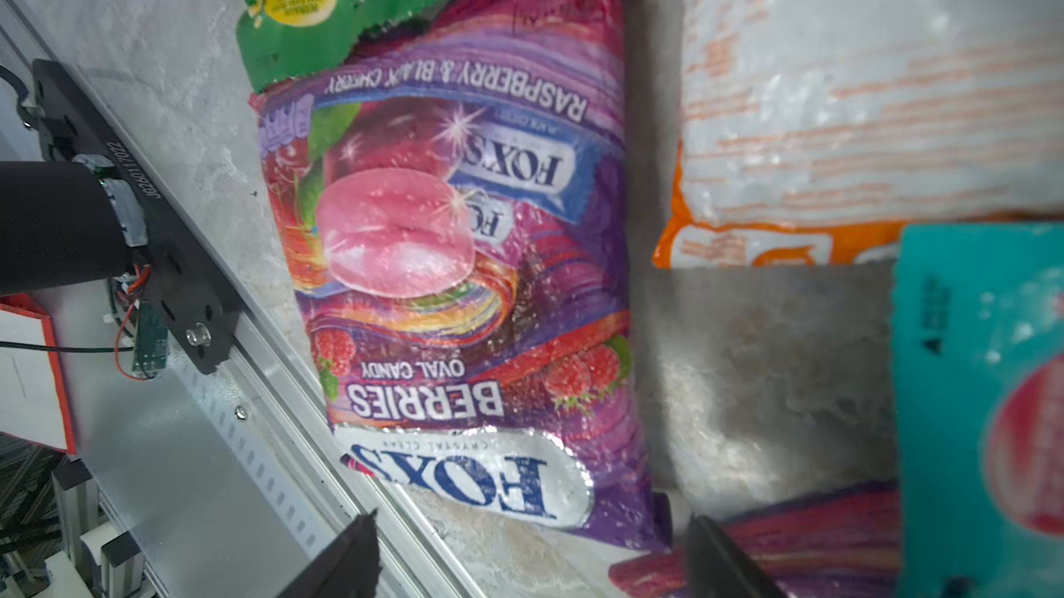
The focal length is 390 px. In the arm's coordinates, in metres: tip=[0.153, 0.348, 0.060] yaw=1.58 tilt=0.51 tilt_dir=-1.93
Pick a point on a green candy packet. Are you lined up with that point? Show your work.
Green candy packet: pixel (314, 3)
Where the gripper would land: (549, 505)
Offset right in the image ≈ -0.086 m
Offset up in the image ≈ 0.125 m
Image right, in the arm's axes = (cos(yaw), sin(yaw)) = (cos(1.58), sin(1.58)) = (-0.009, 1.000)
Image up, in the arm's axes = (-sin(yaw), cos(yaw)) = (-1.000, -0.009)
Move = offset right × image right + offset up × image up = -0.086 × (-0.009, 1.000) + 0.125 × (-1.000, -0.009) = (-0.124, -0.087) m
New position = tip + move = (0.153, 0.348) + (-0.124, -0.087) = (0.029, 0.261) m
Distance to move = √((-0.124)² + (-0.087)²) = 0.151 m
Lined up (within 0.02 m)? 0.151 ≥ 0.02, so no
